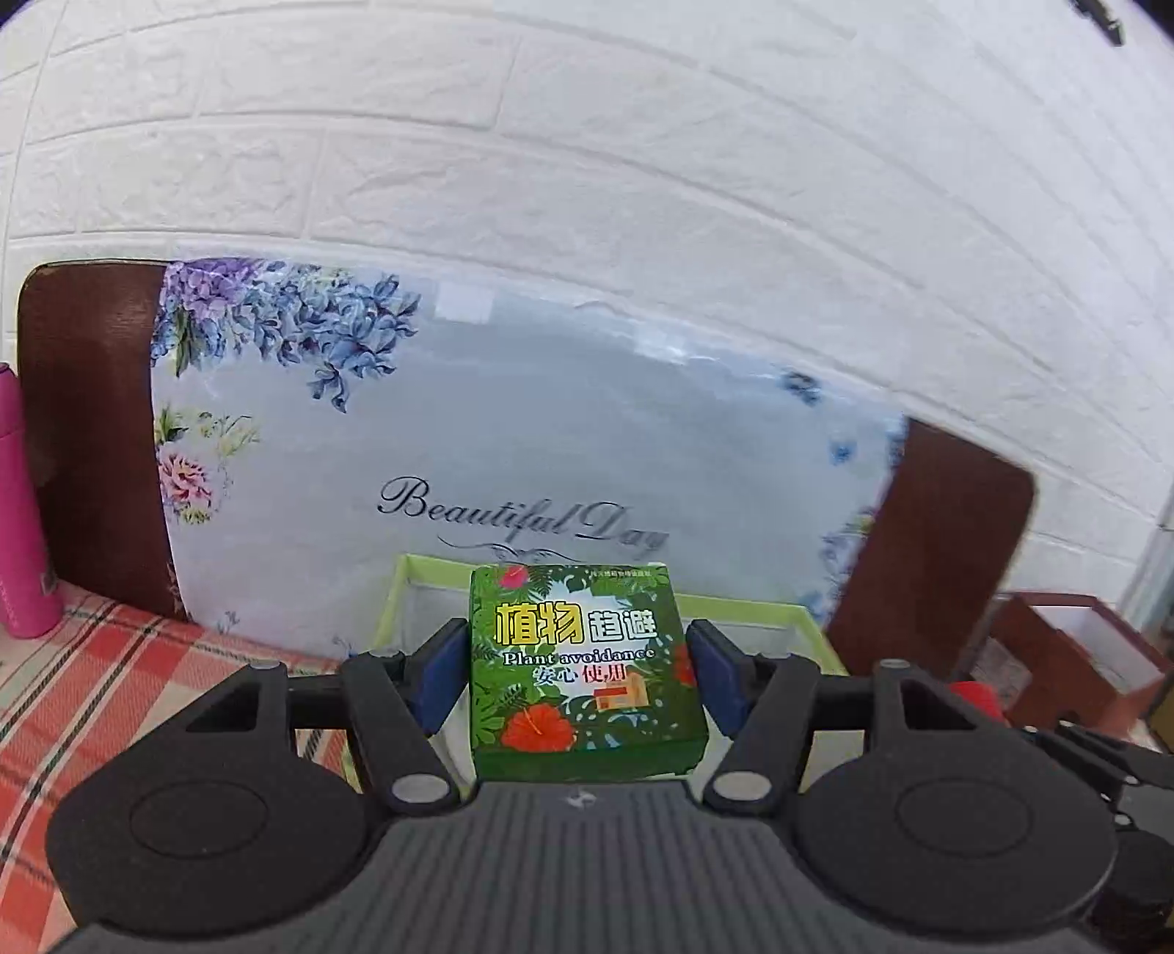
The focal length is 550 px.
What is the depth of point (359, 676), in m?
0.090
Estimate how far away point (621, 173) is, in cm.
25.8
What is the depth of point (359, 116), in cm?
22.6
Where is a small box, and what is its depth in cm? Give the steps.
Position in the image: (580, 674)
Edges: (470, 673), (693, 673)
Size in the image = 693 - 470 = 223 px
True size ≈ 5.4 cm
Distance = focal length · true size / size in the image = 550 · 5.4 / 223 = 13.3 cm
